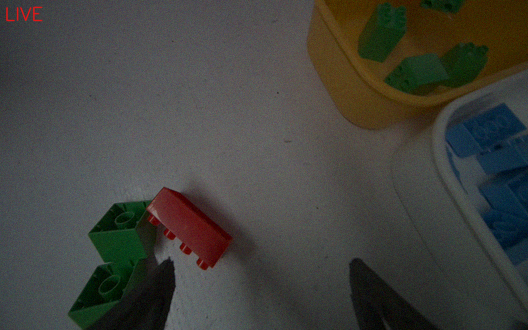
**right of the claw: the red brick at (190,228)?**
no

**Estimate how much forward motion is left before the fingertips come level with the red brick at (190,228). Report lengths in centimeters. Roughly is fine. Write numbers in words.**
four centimetres

